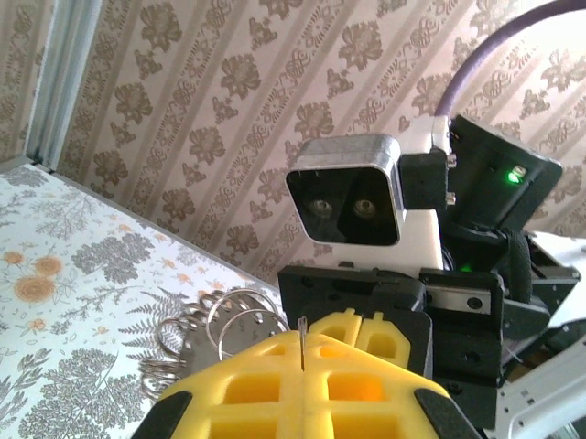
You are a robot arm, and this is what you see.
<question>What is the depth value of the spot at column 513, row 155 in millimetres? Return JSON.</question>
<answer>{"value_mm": 188}</answer>
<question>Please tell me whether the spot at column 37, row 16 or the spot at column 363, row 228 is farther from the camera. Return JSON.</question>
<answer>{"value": "spot at column 37, row 16"}</answer>
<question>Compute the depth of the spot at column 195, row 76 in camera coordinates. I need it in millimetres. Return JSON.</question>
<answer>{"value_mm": 582}</answer>
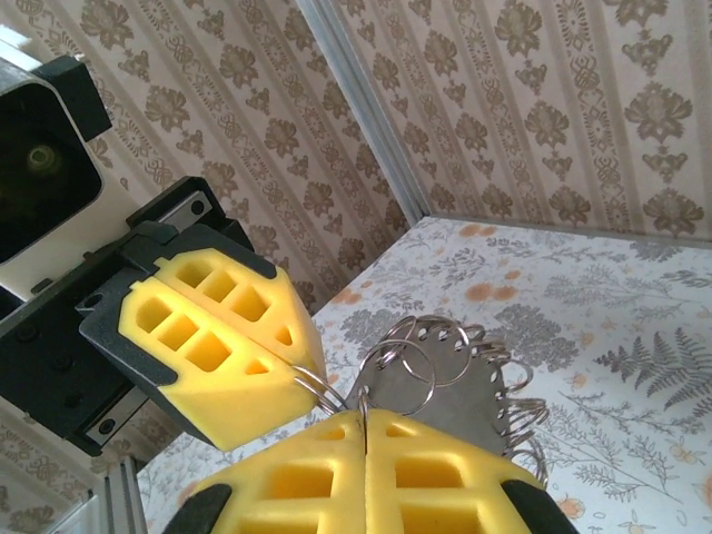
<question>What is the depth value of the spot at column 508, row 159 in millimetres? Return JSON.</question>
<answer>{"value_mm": 702}</answer>
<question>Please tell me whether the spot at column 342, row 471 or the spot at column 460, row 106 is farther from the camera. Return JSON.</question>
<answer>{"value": "spot at column 460, row 106"}</answer>
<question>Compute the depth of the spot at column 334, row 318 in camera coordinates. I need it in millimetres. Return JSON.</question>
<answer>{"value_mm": 775}</answer>
